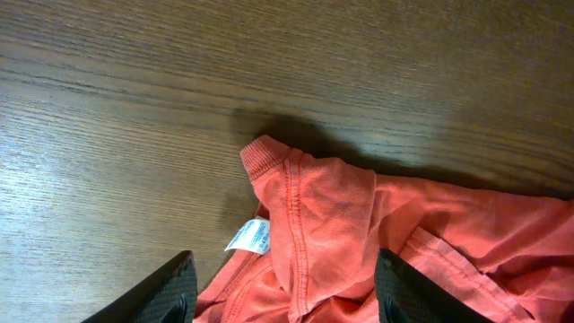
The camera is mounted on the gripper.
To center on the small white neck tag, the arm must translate left.
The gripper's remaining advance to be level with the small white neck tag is 9 centimetres.
